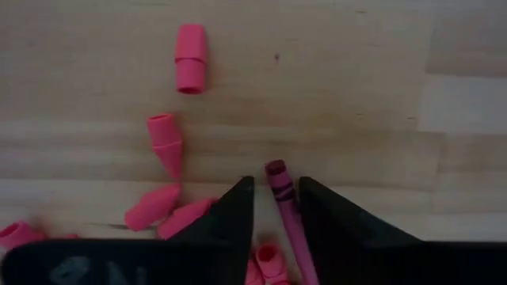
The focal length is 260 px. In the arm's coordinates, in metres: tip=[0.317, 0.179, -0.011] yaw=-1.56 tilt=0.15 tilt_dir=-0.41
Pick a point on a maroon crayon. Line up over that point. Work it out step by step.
Maroon crayon: at (287, 218)
Spot straight below the gripper: (278, 189)
Error right in the picture ≈ 0.001 m
Error up in the picture ≈ -0.007 m
Picture right, in the arm's axes = (cos(yaw), sin(yaw)) = (cos(-1.56), sin(-1.56)) = (0.011, -1.000)
Picture up, in the arm's axes = (-sin(yaw), cos(yaw)) = (1.000, 0.011)
Move = error right × picture right + error up × picture up = 0.001 × (0.011, -1.000) + (-0.007) × (1.000, 0.011) = (-0.007, -0.001) m
Goal = tip + move = (0.317, 0.179) + (-0.007, -0.001) = (0.310, 0.178) m
Distance to move = √((-0.007)² + (-0.001)²) = 0.007 m
Lined up to begin with (within 0.02 m)? 0.007 < 0.02, so yes
